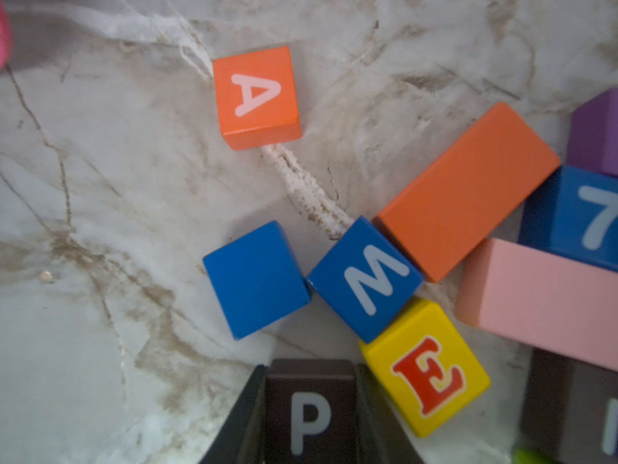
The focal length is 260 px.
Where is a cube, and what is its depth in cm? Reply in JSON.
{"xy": [364, 277], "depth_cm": 8.9}
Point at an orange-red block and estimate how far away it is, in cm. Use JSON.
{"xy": [253, 78], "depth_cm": 9.7}
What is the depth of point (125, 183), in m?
0.11
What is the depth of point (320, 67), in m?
0.11
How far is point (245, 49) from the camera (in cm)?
11.4
